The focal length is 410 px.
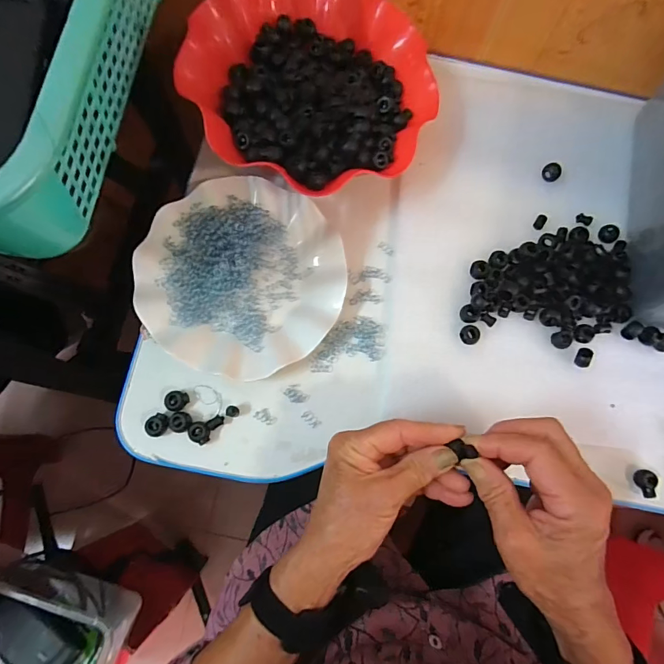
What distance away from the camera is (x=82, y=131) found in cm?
25.3

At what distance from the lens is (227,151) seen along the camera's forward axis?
0.352 m

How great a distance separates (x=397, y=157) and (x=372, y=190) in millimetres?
53

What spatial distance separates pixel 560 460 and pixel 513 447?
0.028 m

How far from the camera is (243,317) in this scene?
0.378 m

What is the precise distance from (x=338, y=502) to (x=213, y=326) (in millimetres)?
193

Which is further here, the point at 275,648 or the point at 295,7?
the point at 295,7

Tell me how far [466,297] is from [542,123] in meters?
0.218

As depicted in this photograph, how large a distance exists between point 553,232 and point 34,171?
415mm

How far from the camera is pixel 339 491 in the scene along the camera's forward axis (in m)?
0.272

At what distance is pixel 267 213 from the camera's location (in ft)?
1.298

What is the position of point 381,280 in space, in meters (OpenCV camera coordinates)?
(0.047, -0.049, 0.397)

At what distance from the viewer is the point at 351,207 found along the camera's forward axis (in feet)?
1.368

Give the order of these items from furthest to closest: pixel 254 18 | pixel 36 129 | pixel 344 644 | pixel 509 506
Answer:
pixel 254 18
pixel 344 644
pixel 509 506
pixel 36 129

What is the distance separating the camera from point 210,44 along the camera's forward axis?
15.67 inches

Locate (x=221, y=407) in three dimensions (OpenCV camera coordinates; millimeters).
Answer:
(-98, 68, 361)

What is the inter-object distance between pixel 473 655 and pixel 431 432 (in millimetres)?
228

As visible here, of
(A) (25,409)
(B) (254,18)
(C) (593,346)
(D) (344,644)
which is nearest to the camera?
(D) (344,644)

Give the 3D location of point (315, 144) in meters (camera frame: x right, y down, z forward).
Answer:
(-0.014, -0.158, 0.357)

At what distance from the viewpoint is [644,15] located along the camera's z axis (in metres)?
0.400

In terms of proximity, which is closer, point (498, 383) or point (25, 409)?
point (498, 383)

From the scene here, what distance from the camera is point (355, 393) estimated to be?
367mm

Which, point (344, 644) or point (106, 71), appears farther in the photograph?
point (344, 644)
